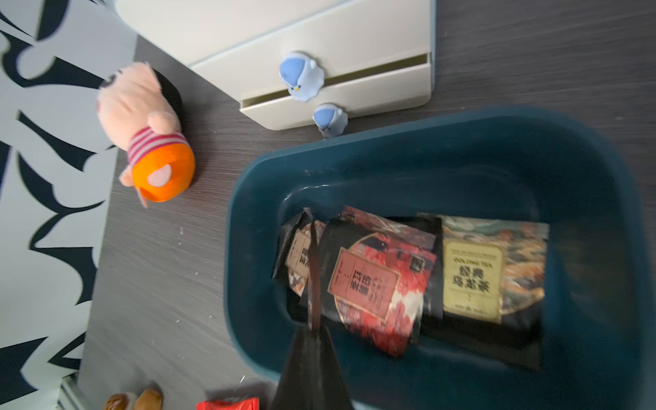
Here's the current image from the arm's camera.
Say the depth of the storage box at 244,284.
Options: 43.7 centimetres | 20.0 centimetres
20.0 centimetres
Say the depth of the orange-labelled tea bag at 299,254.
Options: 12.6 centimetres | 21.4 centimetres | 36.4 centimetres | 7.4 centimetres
21.4 centimetres
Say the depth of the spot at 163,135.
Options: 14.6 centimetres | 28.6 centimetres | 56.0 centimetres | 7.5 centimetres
28.6 centimetres
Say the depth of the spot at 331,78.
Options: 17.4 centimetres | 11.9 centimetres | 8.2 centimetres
17.4 centimetres
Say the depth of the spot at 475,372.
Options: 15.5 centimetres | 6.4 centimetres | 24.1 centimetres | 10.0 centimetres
15.5 centimetres
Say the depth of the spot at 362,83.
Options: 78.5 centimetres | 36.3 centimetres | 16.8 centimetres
16.8 centimetres
